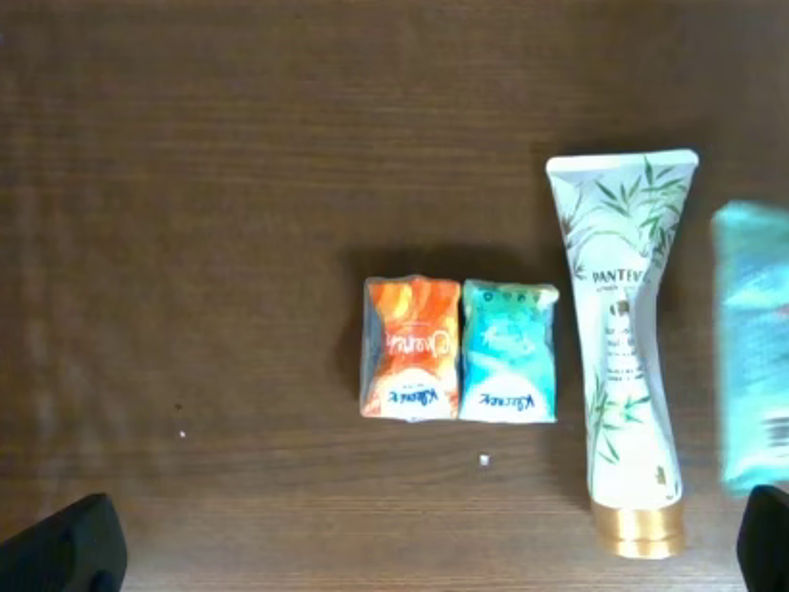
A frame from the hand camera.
If this photo were flipped upside down, would the tube appear below the orange tissue pack?
yes
Reading the picture upward from its lower edge, which comes last, the teal packet at (x=509, y=310) or the tube?
the tube
If the robot finishes with the orange tissue pack and moves on to the tube, is its sideways motion in the image to the right or left?
right
If a spotlight sweeping sideways lit the tube first and then the orange tissue pack, which way was it moving, right or left?
left
